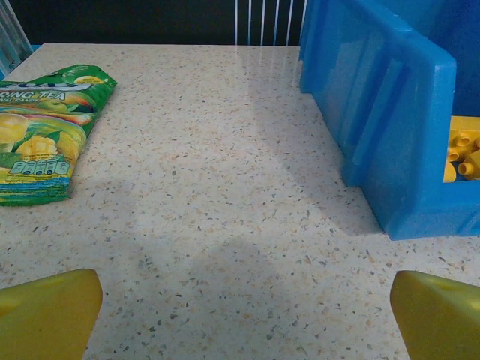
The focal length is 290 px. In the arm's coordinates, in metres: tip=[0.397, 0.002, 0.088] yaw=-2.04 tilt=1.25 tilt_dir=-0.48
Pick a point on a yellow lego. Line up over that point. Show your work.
Yellow lego: pixel (464, 149)
Where the gripper would land: (239, 352)
Offset right in the picture: about 0.172 m
Offset up in the picture: about 0.136 m
Picture right, in the arm's axes = (cos(yaw), sin(yaw)) = (cos(-2.04), sin(-2.04)) = (-0.452, -0.892)
Picture up, in the arm's axes = (-sin(yaw), cos(yaw)) = (0.892, -0.452)
Move = offset right * picture right + offset up * picture up = 0.172 * (-0.452, -0.892) + 0.136 * (0.892, -0.452) = (0.044, -0.215) m
New position = tip + move = (0.397, 0.002) + (0.044, -0.215) = (0.441, -0.213) m
Length of the move = sqrt(0.044^2 + (-0.215)^2) = 0.219 m
Lined up before moving (within 0.02 m)? 0.219 >= 0.02, so no
